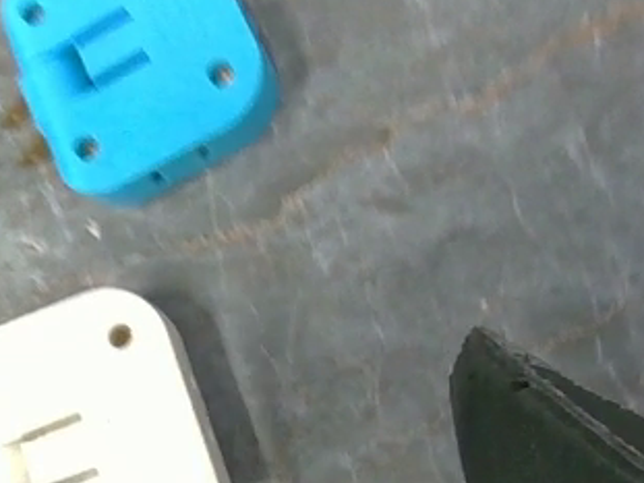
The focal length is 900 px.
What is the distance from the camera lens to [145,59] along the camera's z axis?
0.682 ft

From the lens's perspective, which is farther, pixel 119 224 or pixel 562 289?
pixel 119 224

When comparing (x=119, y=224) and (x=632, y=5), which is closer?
(x=632, y=5)

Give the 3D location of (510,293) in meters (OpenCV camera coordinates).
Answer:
(0.039, 0.011, 0.194)

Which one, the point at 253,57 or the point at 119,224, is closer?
the point at 253,57

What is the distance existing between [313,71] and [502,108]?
0.145ft

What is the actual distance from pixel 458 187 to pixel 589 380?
1.90 inches

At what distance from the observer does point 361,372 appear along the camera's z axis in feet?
0.654

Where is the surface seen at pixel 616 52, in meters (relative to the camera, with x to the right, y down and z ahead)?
(0.061, -0.040, 0.196)

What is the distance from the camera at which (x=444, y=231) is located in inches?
7.86

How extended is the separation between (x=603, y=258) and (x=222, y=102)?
0.286ft

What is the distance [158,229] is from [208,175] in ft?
0.059

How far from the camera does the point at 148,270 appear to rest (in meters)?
0.216

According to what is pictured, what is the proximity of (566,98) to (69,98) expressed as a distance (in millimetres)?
112

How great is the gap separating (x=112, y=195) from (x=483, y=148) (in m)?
0.085

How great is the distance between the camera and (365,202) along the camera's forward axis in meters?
0.205

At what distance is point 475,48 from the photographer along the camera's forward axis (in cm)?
20.4

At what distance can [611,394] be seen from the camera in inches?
7.32

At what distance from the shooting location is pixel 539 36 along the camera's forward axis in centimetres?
20.1

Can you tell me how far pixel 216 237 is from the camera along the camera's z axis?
213 mm

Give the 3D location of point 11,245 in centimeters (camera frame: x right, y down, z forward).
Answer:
(-8.2, 0.1, 22.7)
